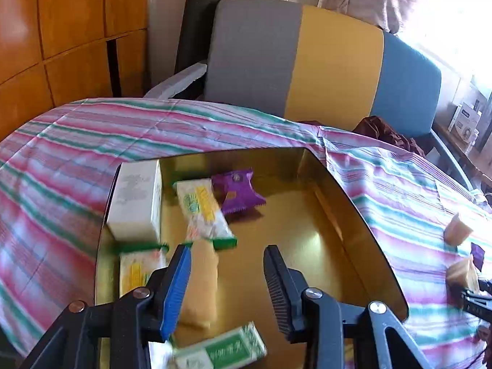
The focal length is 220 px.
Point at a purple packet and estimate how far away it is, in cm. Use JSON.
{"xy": [237, 189], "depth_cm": 27.5}
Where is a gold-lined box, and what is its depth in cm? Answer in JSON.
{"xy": [336, 228], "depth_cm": 26.6}
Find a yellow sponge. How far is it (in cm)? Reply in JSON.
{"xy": [201, 286], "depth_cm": 16.1}
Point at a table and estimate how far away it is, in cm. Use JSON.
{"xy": [50, 163], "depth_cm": 34.5}
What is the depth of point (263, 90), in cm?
88.2
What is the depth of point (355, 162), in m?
0.385
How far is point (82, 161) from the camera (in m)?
0.352
